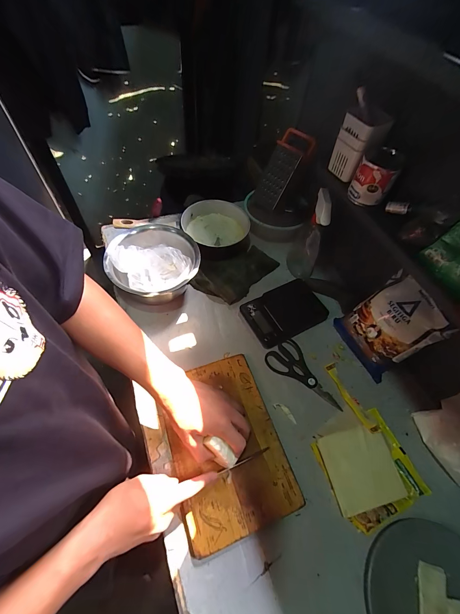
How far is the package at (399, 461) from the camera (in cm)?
51.3
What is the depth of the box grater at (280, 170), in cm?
78.2
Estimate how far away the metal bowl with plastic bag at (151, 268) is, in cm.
67.8
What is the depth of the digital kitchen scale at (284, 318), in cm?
68.9
